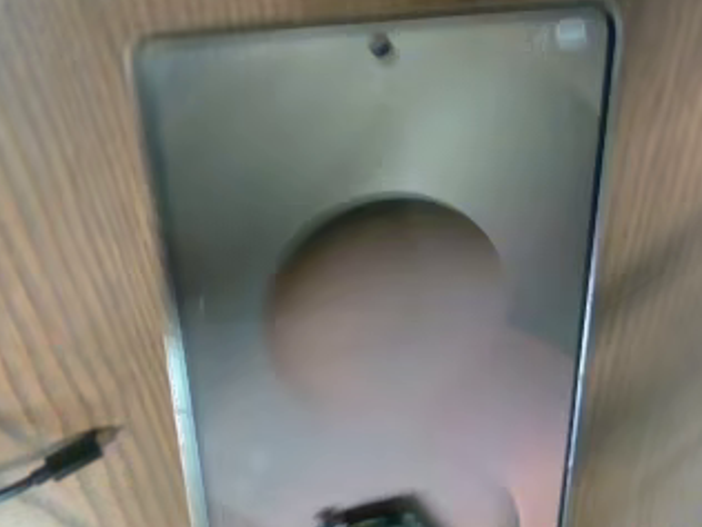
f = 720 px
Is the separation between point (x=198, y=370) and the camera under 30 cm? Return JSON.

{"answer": true}

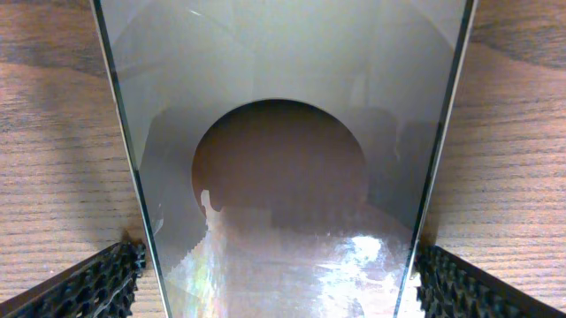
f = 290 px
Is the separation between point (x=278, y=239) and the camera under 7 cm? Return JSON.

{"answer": false}

